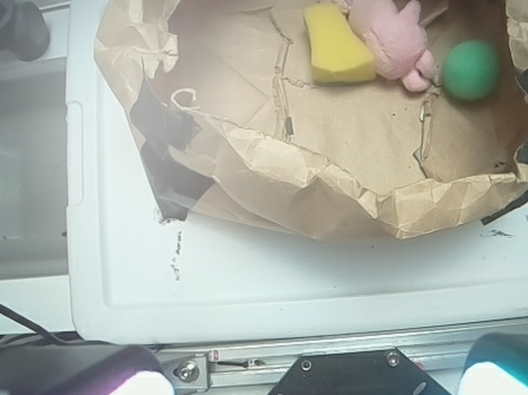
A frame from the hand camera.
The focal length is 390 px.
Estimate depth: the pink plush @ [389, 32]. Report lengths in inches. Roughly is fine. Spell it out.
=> Ten inches
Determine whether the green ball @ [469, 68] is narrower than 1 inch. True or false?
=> False
